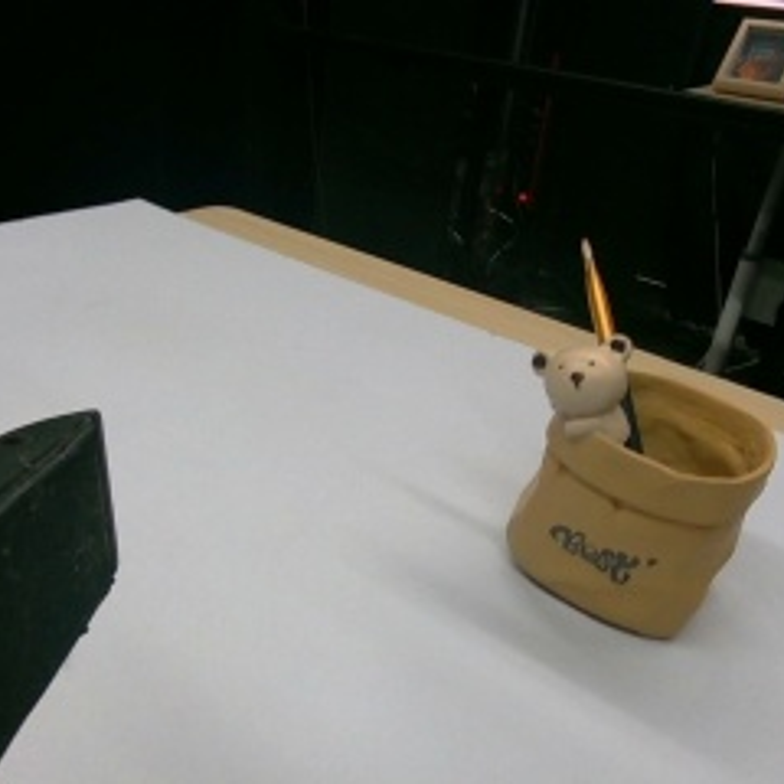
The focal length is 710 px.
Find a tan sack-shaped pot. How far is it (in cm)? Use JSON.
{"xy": [622, 530], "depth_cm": 24.7}
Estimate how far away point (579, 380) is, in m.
0.240
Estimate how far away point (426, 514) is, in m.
0.320
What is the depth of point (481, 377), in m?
0.435
